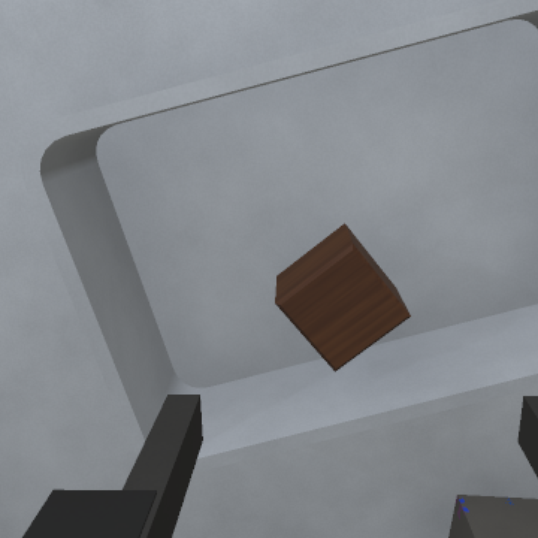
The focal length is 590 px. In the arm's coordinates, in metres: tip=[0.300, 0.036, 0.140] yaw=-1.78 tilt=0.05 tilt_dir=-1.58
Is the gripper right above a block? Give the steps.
Block: pixel (339, 298)
Spot straight below the gripper: (335, 294)
Gap right in the image ≈ 0.002 m
Gap up in the image ≈ -0.002 m
Image right, in the arm's axes = (cos(yaw), sin(yaw)) = (cos(-1.78), sin(-1.78)) = (-0.208, -0.978)
Image up, in the arm's axes = (-sin(yaw), cos(yaw)) = (0.978, -0.208)
Move = gap right * image right + gap up * image up = 0.002 * (-0.208, -0.978) + (-0.002) * (0.978, -0.208) = (-0.002, -0.002) m
New position = tip + move = (0.300, 0.036) + (-0.002, -0.002) = (0.298, 0.034) m
Distance to move = sqrt((-0.002)^2 + (-0.002)^2) = 0.003 m
Lined up (within 0.02 m)? 0.003 < 0.02, so yes
